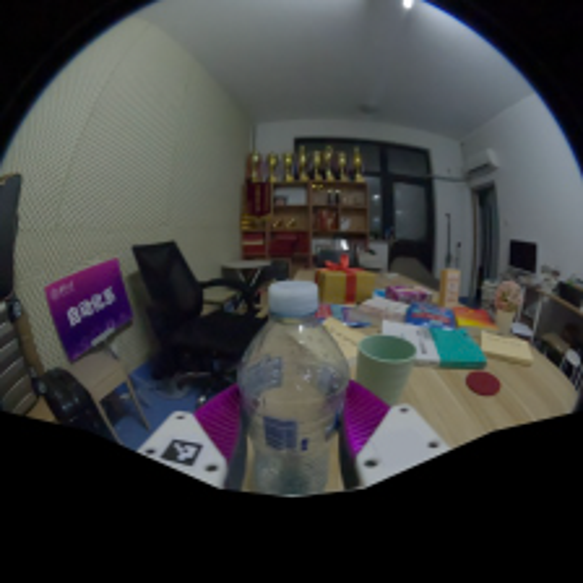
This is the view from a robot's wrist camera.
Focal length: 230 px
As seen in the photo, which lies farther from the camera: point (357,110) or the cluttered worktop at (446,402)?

The farther one is point (357,110).

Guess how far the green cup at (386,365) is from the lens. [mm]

That's 239 mm.

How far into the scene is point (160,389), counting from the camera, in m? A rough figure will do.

About 1.28 m from the camera.

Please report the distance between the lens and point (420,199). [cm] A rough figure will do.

321 cm or so.

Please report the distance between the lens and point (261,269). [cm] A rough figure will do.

298 cm.

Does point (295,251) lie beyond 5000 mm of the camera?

Nope

